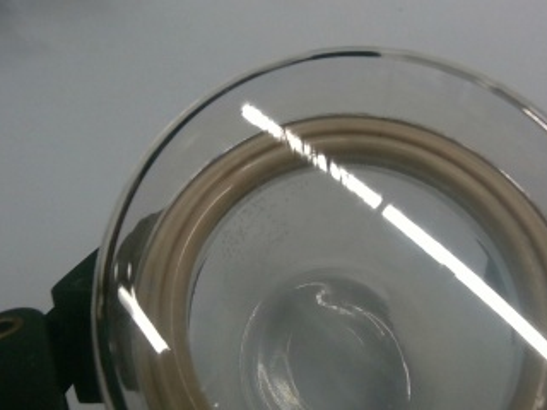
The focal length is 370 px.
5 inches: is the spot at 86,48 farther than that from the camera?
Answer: Yes
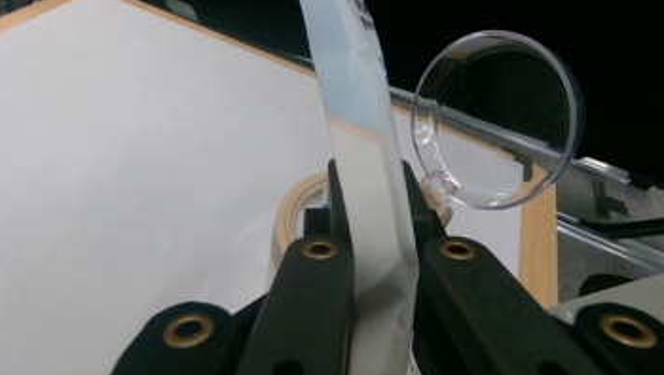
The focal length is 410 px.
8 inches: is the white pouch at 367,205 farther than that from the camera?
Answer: No
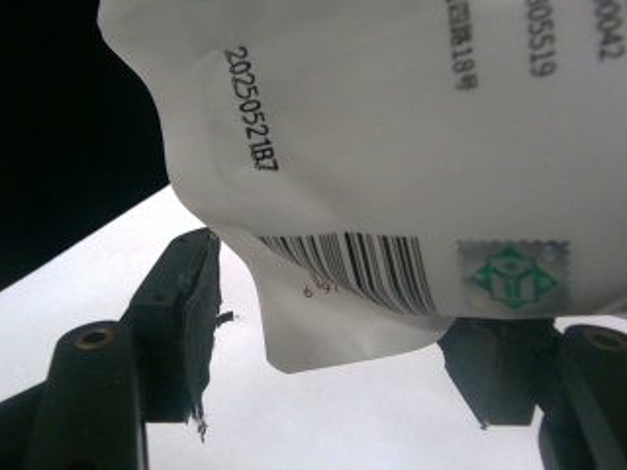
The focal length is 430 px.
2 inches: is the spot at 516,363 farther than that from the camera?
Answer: Yes
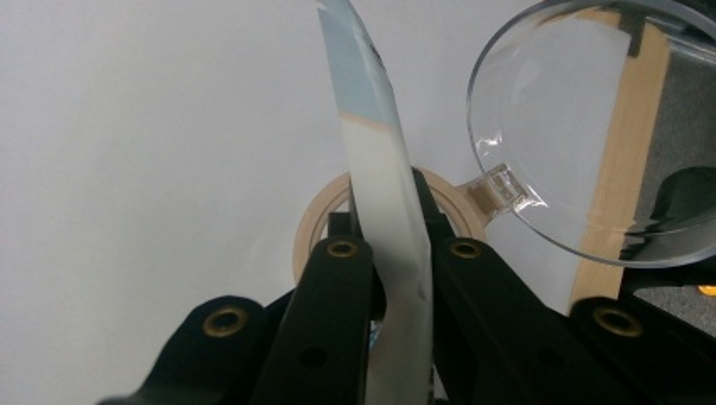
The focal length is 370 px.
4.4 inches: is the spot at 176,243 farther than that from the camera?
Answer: Yes
